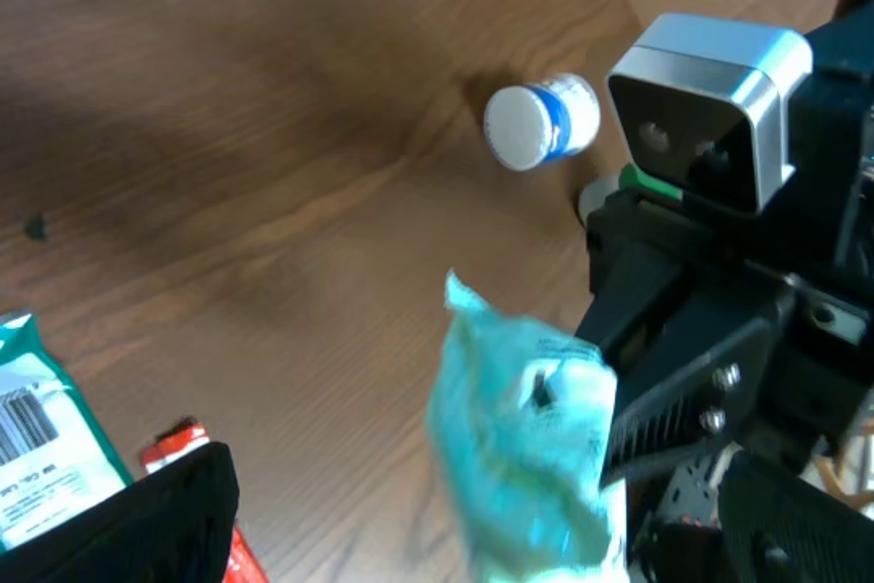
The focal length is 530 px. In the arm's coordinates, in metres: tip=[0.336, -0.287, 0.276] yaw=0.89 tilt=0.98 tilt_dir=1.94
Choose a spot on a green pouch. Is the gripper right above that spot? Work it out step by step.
Green pouch: at (46, 468)
Spot straight below the gripper: (200, 477)
Gap right in the picture ≈ -0.073 m
Gap up in the picture ≈ 0.003 m
Picture right, in the arm's axes = (cos(yaw), sin(yaw)) = (cos(0.89), sin(0.89)) = (0.629, 0.777)
Picture up, in the arm's axes = (-sin(yaw), cos(yaw)) = (-0.777, 0.629)
Move = gap right · picture right + gap up · picture up = -0.073 · (0.629, 0.777) + 0.003 · (-0.777, 0.629) = (-0.048, -0.055) m
New position = tip + move = (0.336, -0.287) + (-0.048, -0.055) = (0.288, -0.342) m
Length of the move = √((-0.048)² + (-0.055)²) = 0.073 m
Lined up (within 0.02 m)? 0.073 ≥ 0.02, so no
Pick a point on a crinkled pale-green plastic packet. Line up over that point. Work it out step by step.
Crinkled pale-green plastic packet: at (523, 391)
Spot straight below the gripper: (200, 477)
Gap right in the picture ≈ 0.018 m
Gap up in the picture ≈ 0.019 m
Picture right, in the arm's axes = (cos(yaw), sin(yaw)) = (cos(0.89), sin(0.89)) = (0.629, 0.777)
Picture up, in the arm's axes = (-sin(yaw), cos(yaw)) = (-0.777, 0.629)
Move = gap right · picture right + gap up · picture up = 0.018 · (0.629, 0.777) + 0.019 · (-0.777, 0.629) = (-0.003, 0.026) m
New position = tip + move = (0.336, -0.287) + (-0.003, 0.026) = (0.333, -0.261) m
Length of the move = √((-0.003)² + 0.026²) = 0.026 m
Lined up before moving (within 0.02 m)? 0.026 ≥ 0.02, so no
